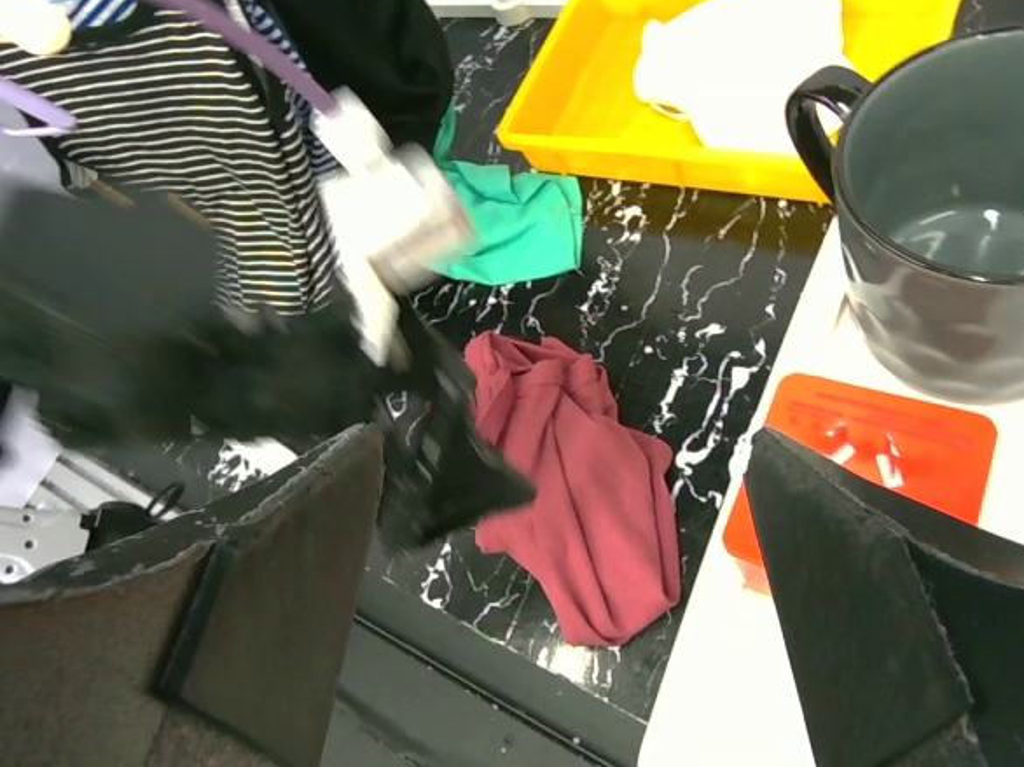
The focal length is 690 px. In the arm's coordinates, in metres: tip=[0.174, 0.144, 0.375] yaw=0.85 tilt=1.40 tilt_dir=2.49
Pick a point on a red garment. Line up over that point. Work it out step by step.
Red garment: pixel (596, 538)
Where the gripper would land: (768, 639)
Error right in the image ≈ -0.099 m
Error up in the image ≈ 0.065 m
Image right, in the arm's axes = (cos(yaw), sin(yaw)) = (cos(0.85), sin(0.85)) = (0.660, 0.751)
Image up, in the arm's axes = (-sin(yaw), cos(yaw)) = (-0.751, 0.660)
Move = error right × image right + error up × image up = -0.099 × (0.660, 0.751) + 0.065 × (-0.751, 0.660) = (-0.114, -0.031) m
New position = tip + move = (0.174, 0.144) + (-0.114, -0.031) = (0.060, 0.113) m
Distance to move = √((-0.114)² + (-0.031)²) = 0.118 m
Lined up before moving (within 0.02 m)? 0.118 ≥ 0.02, so no
